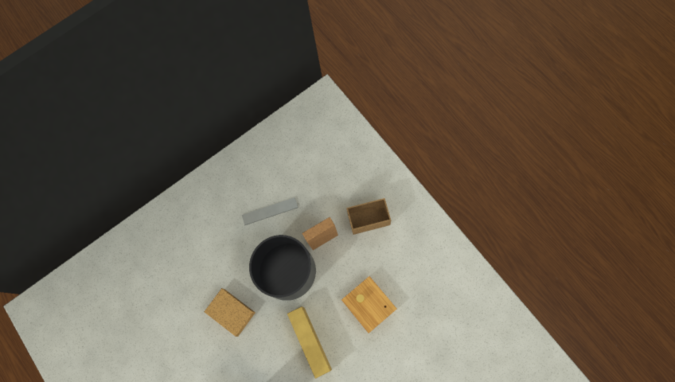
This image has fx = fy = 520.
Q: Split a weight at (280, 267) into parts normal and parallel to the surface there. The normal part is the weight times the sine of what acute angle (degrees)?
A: 90 degrees
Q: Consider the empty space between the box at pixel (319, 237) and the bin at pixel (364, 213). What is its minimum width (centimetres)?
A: 3.0 centimetres
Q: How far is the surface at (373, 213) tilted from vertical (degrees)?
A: 90 degrees
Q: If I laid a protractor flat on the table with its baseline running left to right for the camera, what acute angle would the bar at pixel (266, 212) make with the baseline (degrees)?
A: 18 degrees
